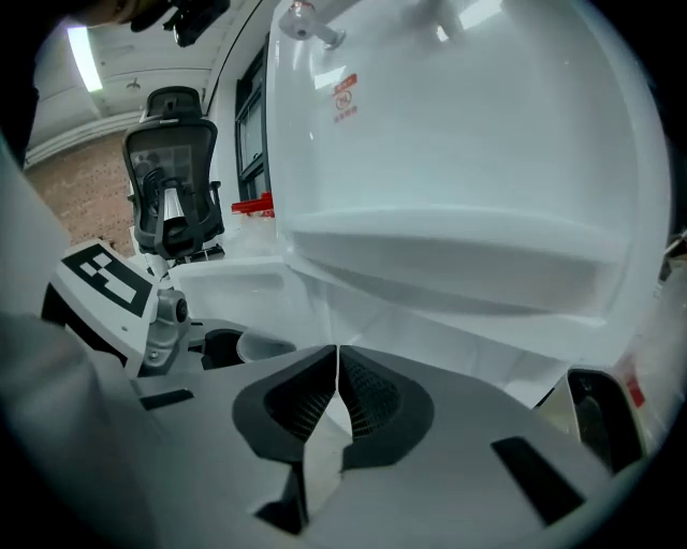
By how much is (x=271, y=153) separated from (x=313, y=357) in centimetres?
20.6

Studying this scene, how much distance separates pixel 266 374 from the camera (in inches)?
2.50

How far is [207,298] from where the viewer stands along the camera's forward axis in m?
0.268

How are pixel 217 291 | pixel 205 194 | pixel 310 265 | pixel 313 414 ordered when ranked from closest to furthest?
pixel 313 414, pixel 310 265, pixel 217 291, pixel 205 194

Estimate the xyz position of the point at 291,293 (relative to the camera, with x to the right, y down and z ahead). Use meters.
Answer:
(-0.077, 0.034, 0.236)

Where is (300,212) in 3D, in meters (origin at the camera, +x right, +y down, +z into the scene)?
(-0.046, -0.063, 0.167)

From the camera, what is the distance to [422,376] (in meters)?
0.062

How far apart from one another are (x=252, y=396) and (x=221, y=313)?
32.2 cm

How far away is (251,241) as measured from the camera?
280mm

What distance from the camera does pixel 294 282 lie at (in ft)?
0.749

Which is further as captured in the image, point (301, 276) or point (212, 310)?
point (212, 310)

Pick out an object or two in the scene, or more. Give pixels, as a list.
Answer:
- ceiling light (83, 60)

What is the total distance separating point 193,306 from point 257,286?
7.13 inches

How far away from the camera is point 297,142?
5.48 inches

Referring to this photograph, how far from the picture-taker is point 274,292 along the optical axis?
262 millimetres

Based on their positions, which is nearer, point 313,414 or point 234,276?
point 313,414

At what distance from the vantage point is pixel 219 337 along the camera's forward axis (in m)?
0.125

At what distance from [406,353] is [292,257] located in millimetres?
346
